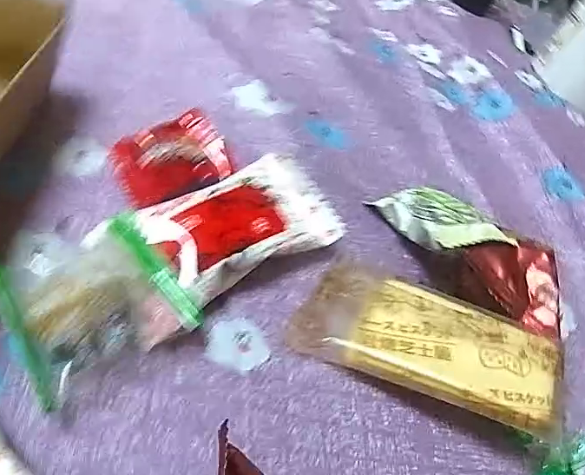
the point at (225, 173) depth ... 18.2 centimeters
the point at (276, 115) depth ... 22.7 centimeters
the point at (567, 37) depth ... 41.5 centimeters
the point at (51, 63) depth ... 17.1 centimeters
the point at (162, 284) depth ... 13.7 centimeters
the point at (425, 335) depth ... 15.5 centimeters
